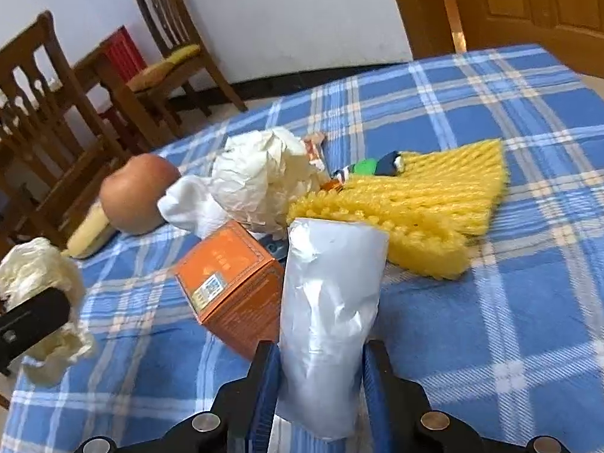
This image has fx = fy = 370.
<question>The white plastic bag at 337,260 less wide than 12 millimetres? Yes or no?</question>
<answer>No.</answer>
<question>Guess how far the orange box is from the lens.</question>
<answer>Approximately 158 millimetres.</answer>
<question>Quick check: how far is the white plastic bag at 337,260 from the orange box at 230,280?</question>
<answer>Approximately 64 millimetres.</answer>
